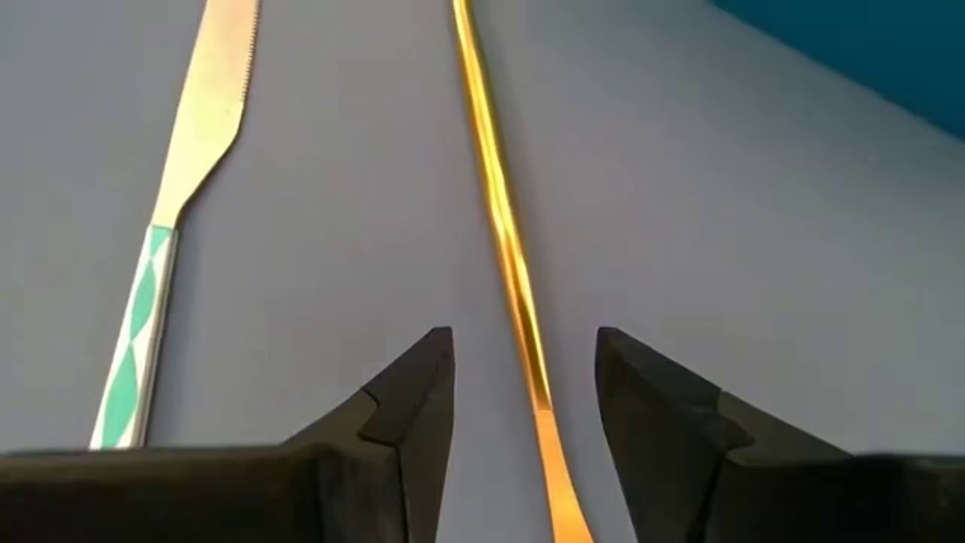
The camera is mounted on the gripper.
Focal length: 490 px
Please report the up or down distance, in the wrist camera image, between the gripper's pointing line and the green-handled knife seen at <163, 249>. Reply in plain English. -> Nudge it 6 mm up.
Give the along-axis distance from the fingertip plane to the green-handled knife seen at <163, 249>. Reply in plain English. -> 52 mm ahead.
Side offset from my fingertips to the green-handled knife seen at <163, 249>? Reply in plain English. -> Close to 112 mm left.
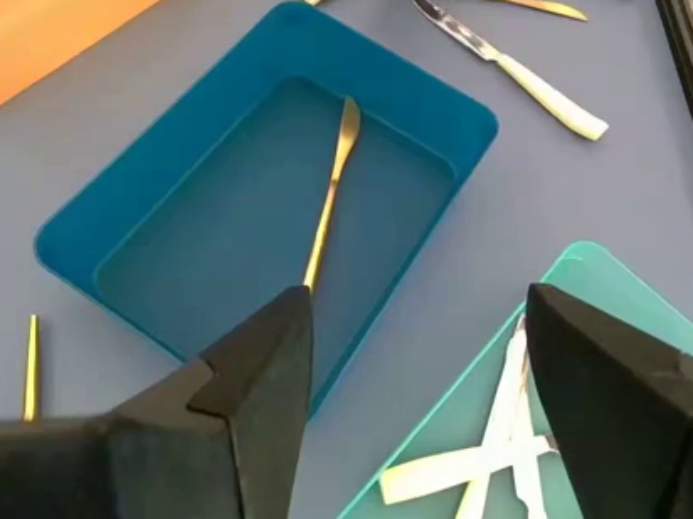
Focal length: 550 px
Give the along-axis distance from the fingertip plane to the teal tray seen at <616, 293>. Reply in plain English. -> 233 mm ahead.
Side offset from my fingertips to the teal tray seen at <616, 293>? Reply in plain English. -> Close to 158 mm right.
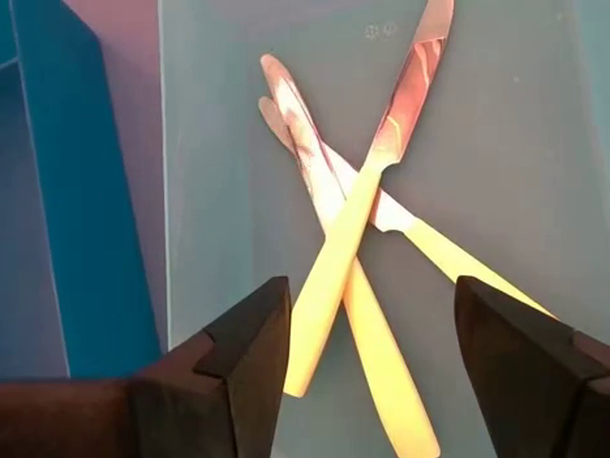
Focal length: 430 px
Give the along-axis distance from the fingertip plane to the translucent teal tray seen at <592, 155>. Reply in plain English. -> 98 mm ahead.
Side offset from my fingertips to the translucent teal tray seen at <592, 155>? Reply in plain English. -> Close to 110 mm right.
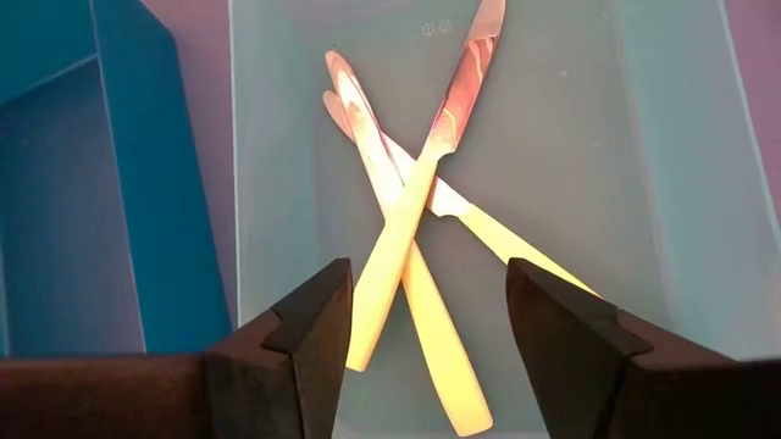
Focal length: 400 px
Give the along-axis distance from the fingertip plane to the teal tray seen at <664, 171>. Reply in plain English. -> 88 mm ahead.
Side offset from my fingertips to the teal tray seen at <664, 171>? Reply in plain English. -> Close to 120 mm right.
